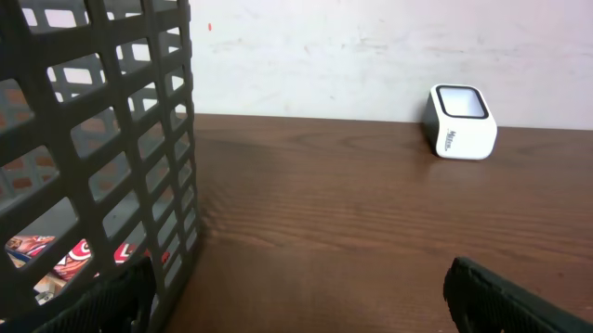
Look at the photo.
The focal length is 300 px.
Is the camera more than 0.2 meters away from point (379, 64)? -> Yes
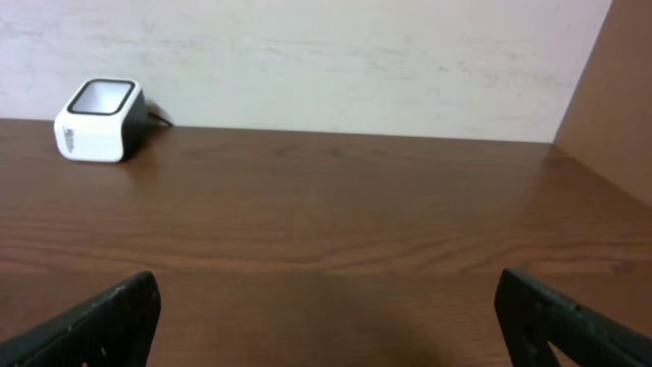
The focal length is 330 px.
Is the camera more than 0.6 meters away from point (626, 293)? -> No
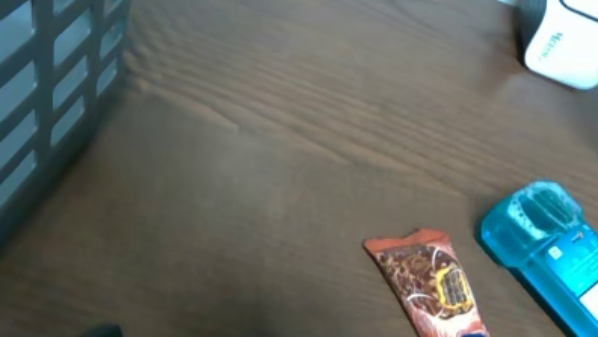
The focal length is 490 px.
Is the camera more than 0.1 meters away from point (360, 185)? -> Yes
